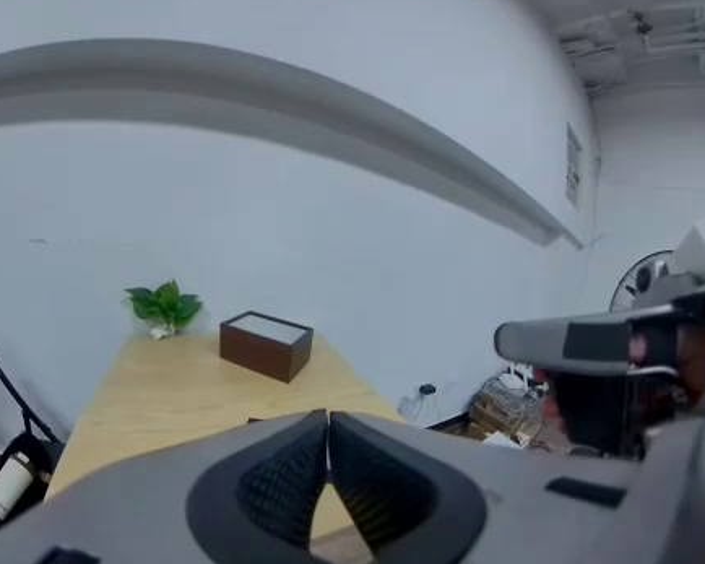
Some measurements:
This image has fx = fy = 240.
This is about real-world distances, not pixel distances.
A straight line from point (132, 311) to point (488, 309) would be 1742 mm long.
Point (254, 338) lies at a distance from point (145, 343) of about 348 mm.
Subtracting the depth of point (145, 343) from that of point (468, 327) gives 838 mm.
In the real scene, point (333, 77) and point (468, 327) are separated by 1364 mm, point to point.
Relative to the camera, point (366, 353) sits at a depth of 1025 mm.
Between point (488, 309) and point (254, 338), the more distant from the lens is point (488, 309).
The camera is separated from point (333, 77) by 560 mm.
